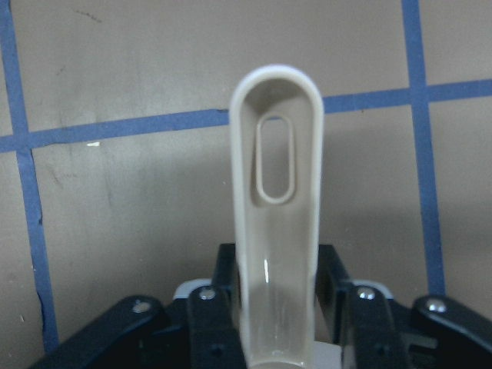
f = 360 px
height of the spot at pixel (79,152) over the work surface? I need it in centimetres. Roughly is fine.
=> 0 cm.
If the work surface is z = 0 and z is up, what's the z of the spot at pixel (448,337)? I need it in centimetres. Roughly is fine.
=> 12 cm.
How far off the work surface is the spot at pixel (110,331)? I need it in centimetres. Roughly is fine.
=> 13 cm.
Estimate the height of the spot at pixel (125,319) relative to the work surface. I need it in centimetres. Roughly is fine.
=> 12 cm.
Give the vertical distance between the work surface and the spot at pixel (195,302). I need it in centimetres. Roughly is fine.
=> 11 cm.
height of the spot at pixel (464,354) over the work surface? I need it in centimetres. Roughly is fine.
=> 12 cm.
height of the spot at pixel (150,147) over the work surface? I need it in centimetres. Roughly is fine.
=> 0 cm.
